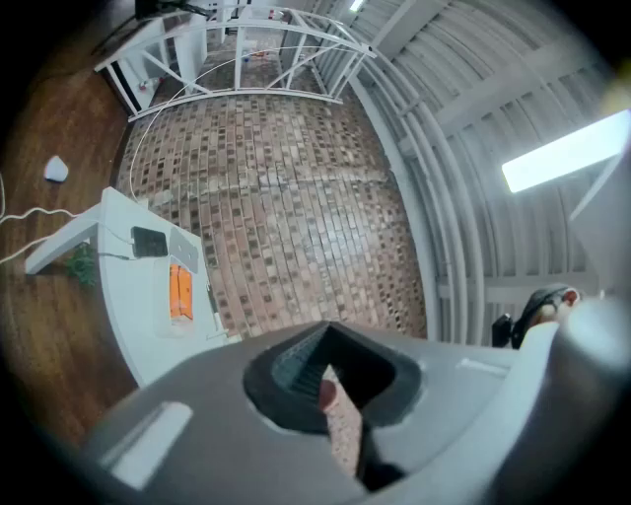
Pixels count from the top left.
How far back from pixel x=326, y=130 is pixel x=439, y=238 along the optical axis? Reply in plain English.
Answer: It's 0.27 meters deeper.
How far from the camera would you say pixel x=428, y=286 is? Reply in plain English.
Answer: It's 1.26 meters away.
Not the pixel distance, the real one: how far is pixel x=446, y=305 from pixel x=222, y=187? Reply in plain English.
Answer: 2.25 meters
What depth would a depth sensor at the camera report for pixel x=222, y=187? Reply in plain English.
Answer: That's 0.72 meters.
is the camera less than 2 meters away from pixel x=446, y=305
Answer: yes
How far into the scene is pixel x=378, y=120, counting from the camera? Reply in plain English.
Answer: It's roughly 1.28 meters from the lens.
